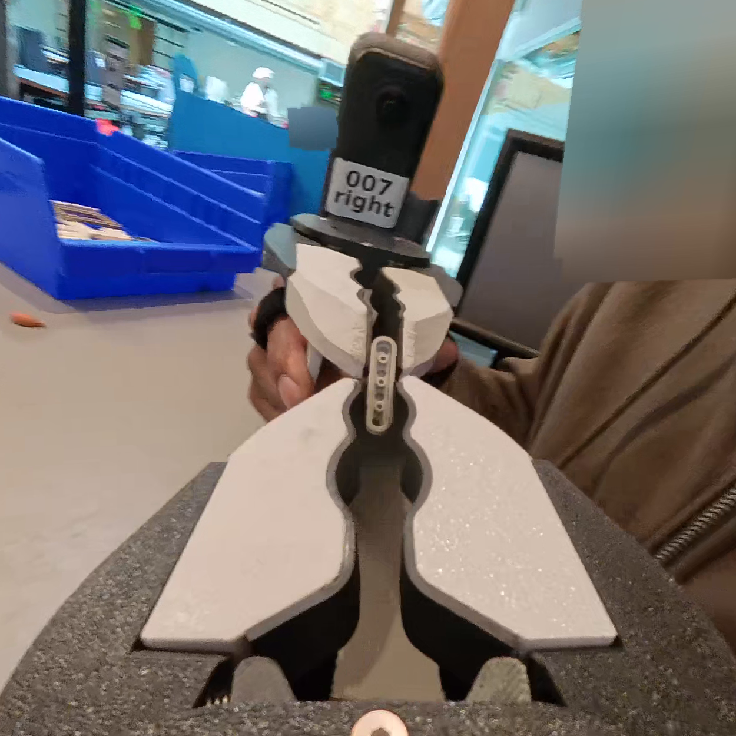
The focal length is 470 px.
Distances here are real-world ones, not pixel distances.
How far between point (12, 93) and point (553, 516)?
2.140 meters

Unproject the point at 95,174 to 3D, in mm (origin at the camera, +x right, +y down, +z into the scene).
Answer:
(-337, -233, 631)

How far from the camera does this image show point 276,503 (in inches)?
3.28

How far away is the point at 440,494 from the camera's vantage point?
0.084 metres

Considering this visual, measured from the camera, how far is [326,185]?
26.5 cm

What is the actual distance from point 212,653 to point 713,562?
0.594ft

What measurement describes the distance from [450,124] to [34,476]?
1.680 metres

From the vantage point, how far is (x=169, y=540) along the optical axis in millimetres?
76

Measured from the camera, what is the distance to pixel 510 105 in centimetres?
495.2

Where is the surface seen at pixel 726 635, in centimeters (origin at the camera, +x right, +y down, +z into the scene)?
(11.9, 8.9, 14.4)

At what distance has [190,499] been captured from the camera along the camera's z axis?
85mm

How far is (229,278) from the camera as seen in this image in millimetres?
531

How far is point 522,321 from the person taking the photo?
763 mm

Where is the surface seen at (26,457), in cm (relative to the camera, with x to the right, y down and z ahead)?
(-16.5, 4.5, 23.2)

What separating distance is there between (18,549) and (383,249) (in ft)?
0.654

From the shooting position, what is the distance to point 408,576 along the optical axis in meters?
0.069
